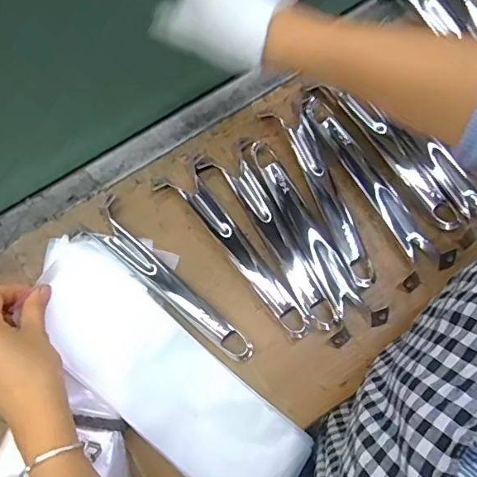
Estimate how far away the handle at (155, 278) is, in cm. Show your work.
Edges: (90, 231), (245, 360)
True size: about 20.1 cm
Size in the image = sqrt((245 - 90)^2 + (360 - 231)^2) = 202 px
Focal length: about 460 px
Depth = focal length * true size / size in the image = 460 * 20.1 / 202 = 45.8 cm
